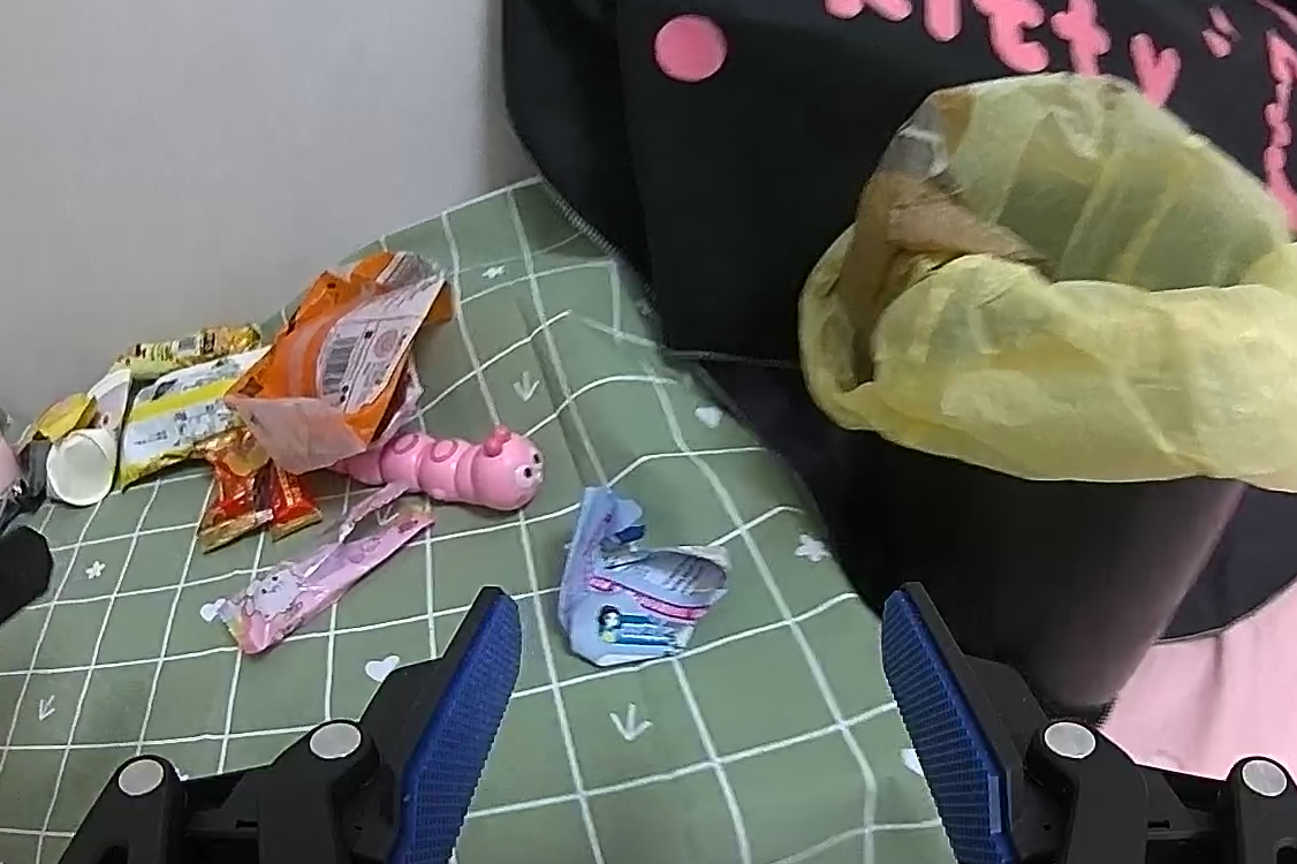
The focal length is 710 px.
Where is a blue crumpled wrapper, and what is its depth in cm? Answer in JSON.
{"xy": [637, 588], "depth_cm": 28.0}
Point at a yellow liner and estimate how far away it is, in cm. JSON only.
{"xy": [1104, 351], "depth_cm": 19.0}
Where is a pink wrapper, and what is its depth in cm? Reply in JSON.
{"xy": [332, 570], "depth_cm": 28.5}
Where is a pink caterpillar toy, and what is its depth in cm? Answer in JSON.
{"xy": [470, 461], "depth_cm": 32.8}
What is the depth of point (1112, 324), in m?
0.191
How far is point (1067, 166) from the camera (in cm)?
29.0
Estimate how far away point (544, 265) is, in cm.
41.8
